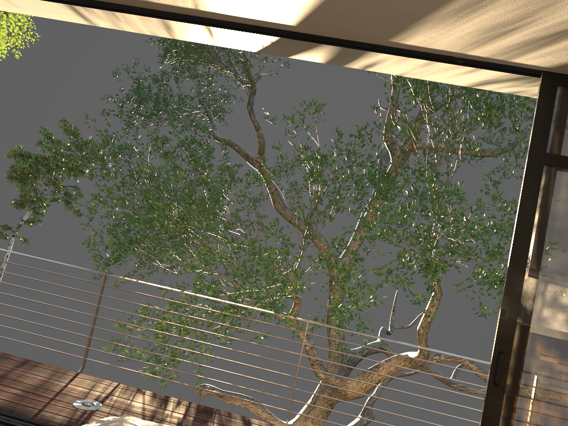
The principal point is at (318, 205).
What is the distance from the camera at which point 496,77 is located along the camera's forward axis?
2964mm

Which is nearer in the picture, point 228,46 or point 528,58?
point 528,58

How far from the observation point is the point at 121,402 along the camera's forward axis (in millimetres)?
3349

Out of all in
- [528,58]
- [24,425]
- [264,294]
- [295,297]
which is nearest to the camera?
[528,58]

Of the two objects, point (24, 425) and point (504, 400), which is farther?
point (24, 425)

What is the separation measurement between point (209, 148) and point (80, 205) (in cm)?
258

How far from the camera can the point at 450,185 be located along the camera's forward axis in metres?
6.24

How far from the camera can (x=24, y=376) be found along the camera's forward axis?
345 cm

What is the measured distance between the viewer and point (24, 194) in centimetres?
2111

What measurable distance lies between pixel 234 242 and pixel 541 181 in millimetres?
5828

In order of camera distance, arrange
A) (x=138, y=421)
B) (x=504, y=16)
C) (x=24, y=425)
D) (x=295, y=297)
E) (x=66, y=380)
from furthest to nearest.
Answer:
1. (x=295, y=297)
2. (x=66, y=380)
3. (x=24, y=425)
4. (x=504, y=16)
5. (x=138, y=421)

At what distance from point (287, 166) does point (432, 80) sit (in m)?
3.47

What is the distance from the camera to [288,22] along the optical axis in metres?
2.62

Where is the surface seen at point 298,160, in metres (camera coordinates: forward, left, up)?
(6.72, 0.28, 0.63)

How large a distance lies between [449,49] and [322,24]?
0.67 meters

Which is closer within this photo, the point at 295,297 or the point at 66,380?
the point at 66,380

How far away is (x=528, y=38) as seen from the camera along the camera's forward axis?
215 centimetres

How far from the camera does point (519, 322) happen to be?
2485mm

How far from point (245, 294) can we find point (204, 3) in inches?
175

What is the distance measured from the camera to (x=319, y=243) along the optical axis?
11.7m

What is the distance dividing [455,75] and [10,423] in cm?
331

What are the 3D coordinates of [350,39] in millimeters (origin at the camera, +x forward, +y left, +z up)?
(2718, -181, 920)

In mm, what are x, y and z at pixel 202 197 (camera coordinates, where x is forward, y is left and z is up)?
(7742, 1834, 125)
